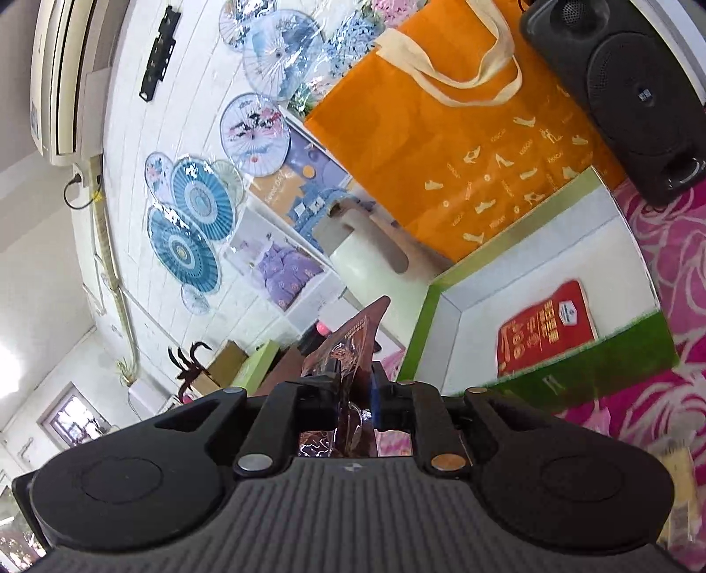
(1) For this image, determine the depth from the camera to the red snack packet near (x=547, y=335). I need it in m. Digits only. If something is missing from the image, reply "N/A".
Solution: 0.260
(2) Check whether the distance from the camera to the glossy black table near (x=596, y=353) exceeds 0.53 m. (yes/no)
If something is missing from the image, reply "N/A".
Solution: N/A
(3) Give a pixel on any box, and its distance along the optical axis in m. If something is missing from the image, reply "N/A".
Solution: (x=547, y=251), 0.333 m
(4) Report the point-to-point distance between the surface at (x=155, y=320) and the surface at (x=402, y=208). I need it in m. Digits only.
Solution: 1.292
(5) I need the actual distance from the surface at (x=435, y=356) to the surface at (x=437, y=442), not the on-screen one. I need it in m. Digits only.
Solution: 0.343
